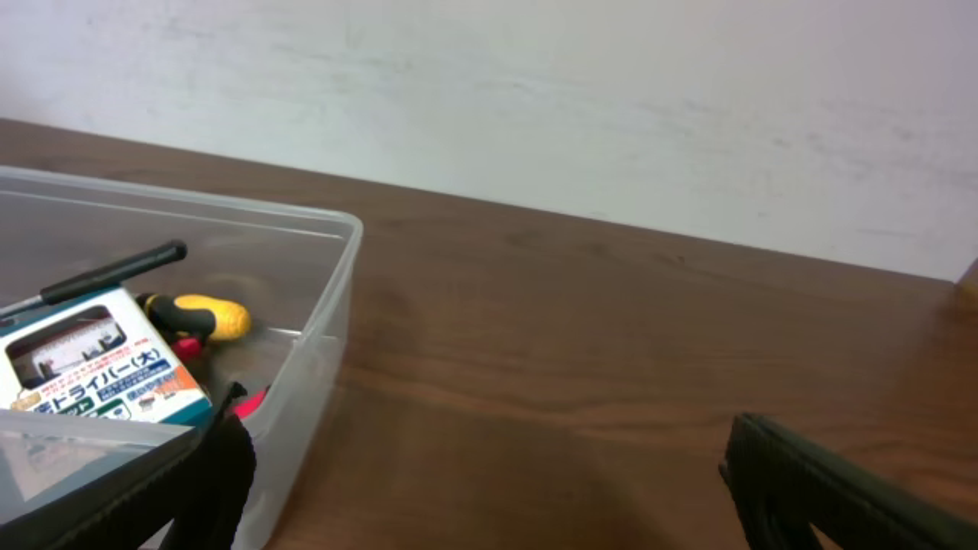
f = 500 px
Question: Operator question: is the box @ (272, 251) on the right of the gripper?
Answer: No

Question: left or right for the screwdriver @ (97, 280)
Answer: Left

Question: If the end effector travels 40 cm straight along where it's pointed, does it stop short of the box @ (272, 251)?
Answer: No

Question: Please report the distance between the lens and the screwdriver @ (97, 280). In cm, please.
Answer: 28.8 cm

